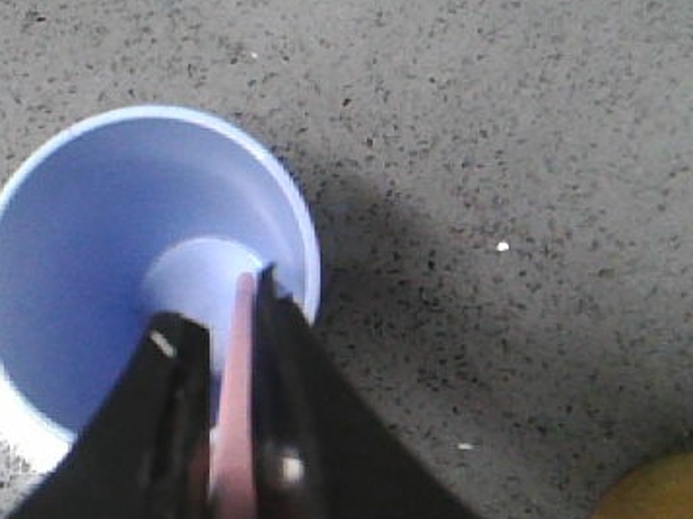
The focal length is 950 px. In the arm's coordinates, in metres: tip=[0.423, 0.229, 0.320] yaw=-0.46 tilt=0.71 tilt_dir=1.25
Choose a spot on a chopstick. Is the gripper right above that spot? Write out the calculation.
Chopstick: pixel (235, 405)
Where the gripper would land: (308, 428)
Offset right in the image ≈ 0.002 m
Offset up in the image ≈ -0.004 m
Image right, in the arm's axes = (cos(yaw), sin(yaw)) = (cos(-0.46), sin(-0.46)) = (0.896, -0.444)
Image up, in the arm's axes = (-sin(yaw), cos(yaw)) = (0.444, 0.896)
Move = offset right × image right + offset up × image up = 0.002 × (0.896, -0.444) + (-0.004) × (0.444, 0.896) = (0.000, -0.004) m
New position = tip + move = (0.423, 0.229) + (0.000, -0.004) = (0.423, 0.225) m
Distance to move = √(0.000² + (-0.004)²) = 0.004 m
Lined up (within 0.02 m)? 0.004 < 0.02, so yes
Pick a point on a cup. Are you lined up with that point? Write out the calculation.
Cup: pixel (99, 261)
Where the gripper would land: (308, 428)
Offset right in the image ≈ -0.056 m
Offset up in the image ≈ 0.046 m
Image right, in the arm's axes = (cos(yaw), sin(yaw)) = (cos(-0.46), sin(-0.46)) = (0.896, -0.444)
Image up, in the arm's axes = (-sin(yaw), cos(yaw)) = (0.444, 0.896)
Move = offset right × image right + offset up × image up = -0.056 × (0.896, -0.444) + 0.046 × (0.444, 0.896) = (-0.030, 0.066) m
New position = tip + move = (0.423, 0.229) + (-0.030, 0.066) = (0.393, 0.295) m
Distance to move = √((-0.030)² + 0.066²) = 0.072 m
Lined up (within 0.02 m)? 0.072 ≥ 0.02, so no
